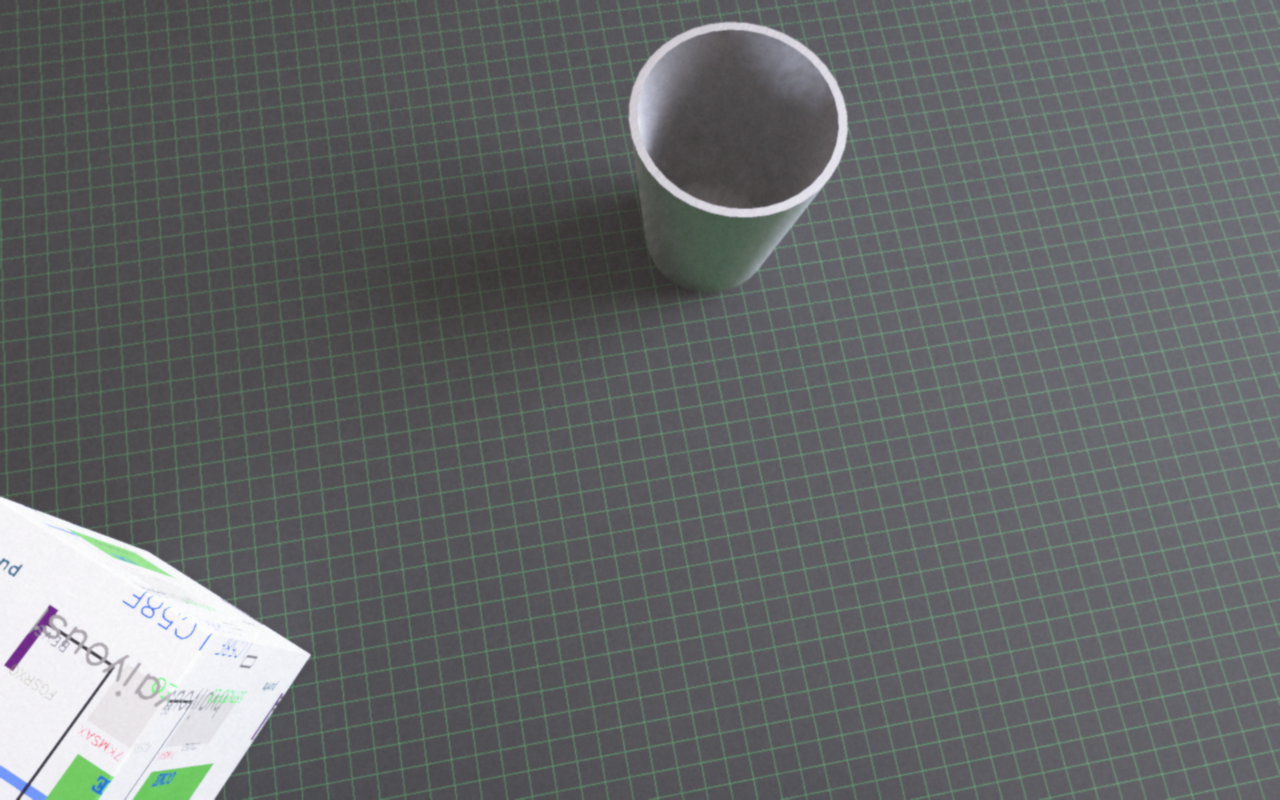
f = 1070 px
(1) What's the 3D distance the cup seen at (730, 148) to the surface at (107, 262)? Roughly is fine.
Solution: around 266 mm
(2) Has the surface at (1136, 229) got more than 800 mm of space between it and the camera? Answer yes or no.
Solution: no
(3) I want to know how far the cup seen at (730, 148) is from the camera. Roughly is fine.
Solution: around 449 mm
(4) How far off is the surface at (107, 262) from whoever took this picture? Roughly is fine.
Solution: around 450 mm
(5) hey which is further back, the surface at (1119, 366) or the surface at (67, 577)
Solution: the surface at (1119, 366)
